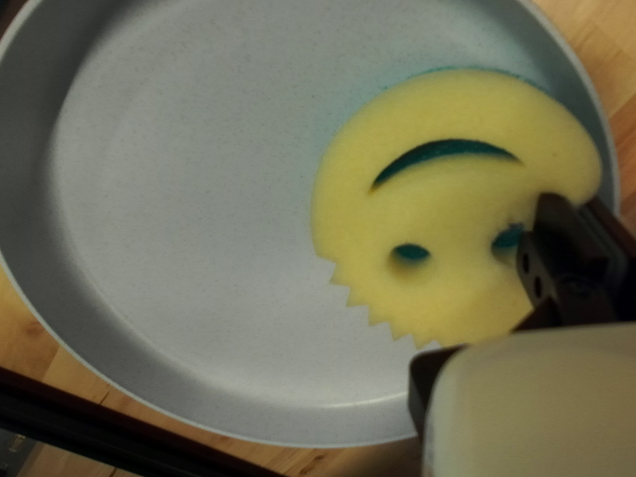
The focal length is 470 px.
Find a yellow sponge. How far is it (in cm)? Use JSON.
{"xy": [461, 203], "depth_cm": 14.8}
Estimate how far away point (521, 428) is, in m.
0.065
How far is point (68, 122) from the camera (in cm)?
18.1
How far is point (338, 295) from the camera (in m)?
0.230
